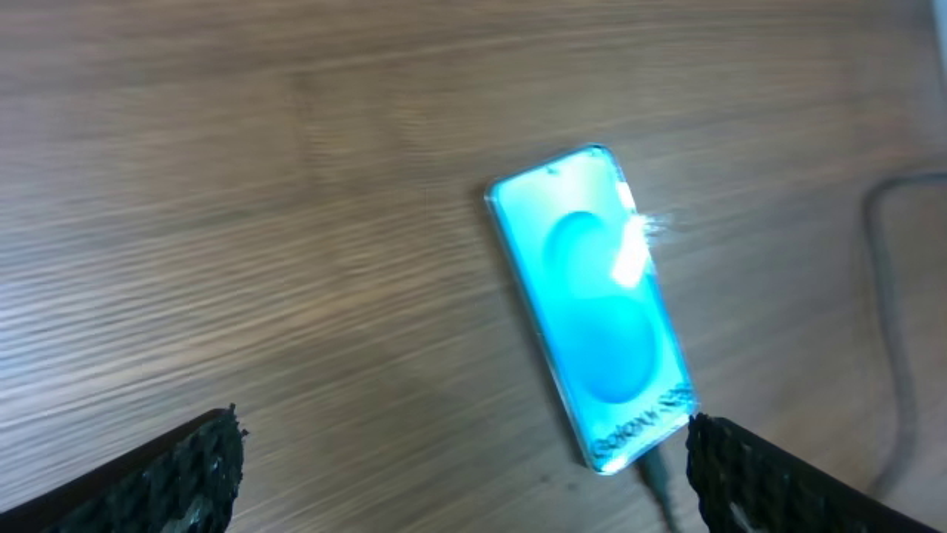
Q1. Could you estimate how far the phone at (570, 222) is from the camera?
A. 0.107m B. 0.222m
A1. B. 0.222m

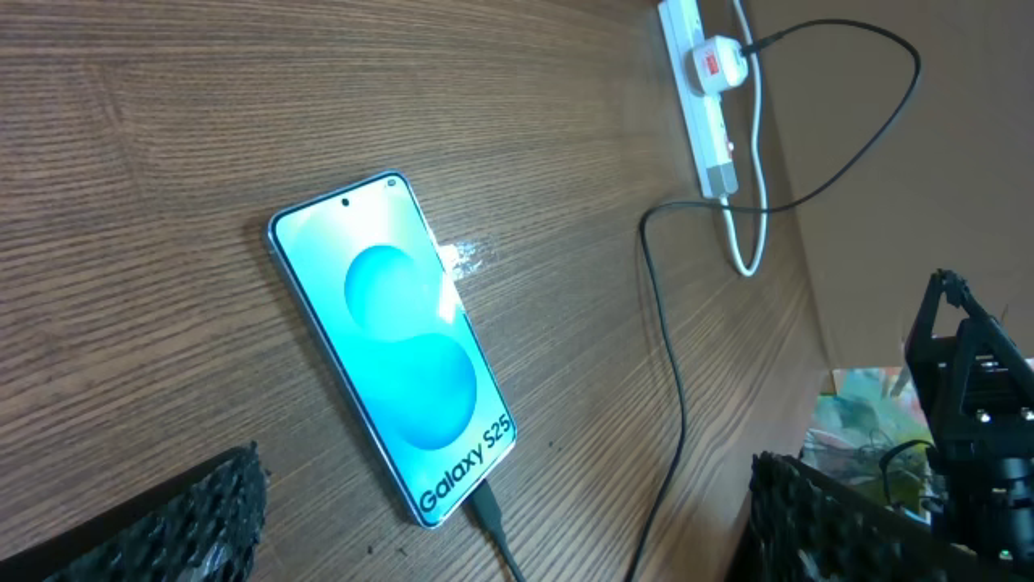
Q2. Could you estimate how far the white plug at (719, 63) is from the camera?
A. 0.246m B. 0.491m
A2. B. 0.491m

